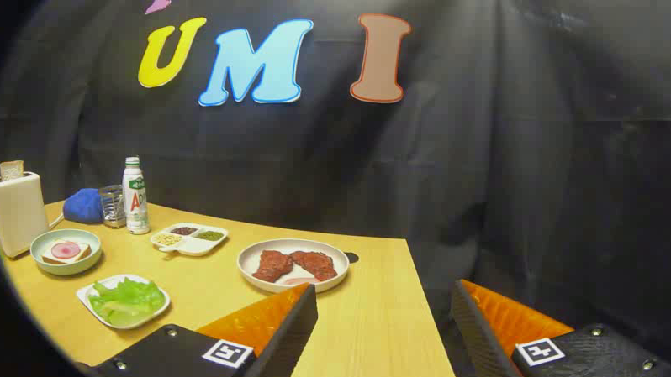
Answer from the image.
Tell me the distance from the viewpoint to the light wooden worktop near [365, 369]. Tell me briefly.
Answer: Roughly 24.7 cm from the viewpoint.
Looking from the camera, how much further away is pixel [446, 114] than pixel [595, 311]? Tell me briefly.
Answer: Looks like 32.5 cm.
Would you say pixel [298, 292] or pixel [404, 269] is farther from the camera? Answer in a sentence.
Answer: The more distant is pixel [404, 269].
